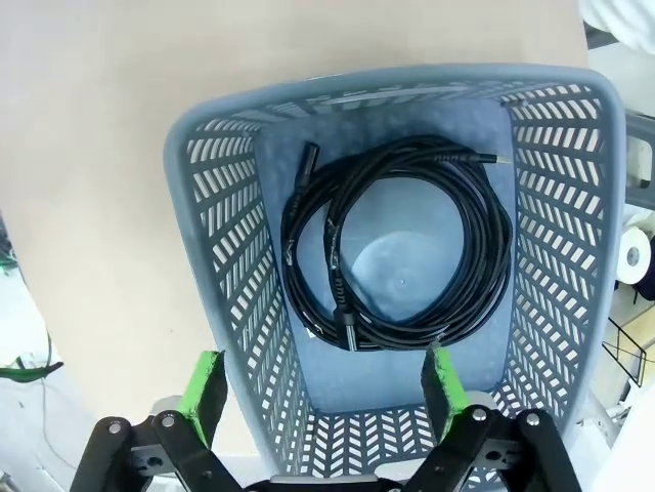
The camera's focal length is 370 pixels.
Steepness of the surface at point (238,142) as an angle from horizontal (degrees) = 87
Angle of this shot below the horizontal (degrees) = 70
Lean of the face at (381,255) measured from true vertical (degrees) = 89
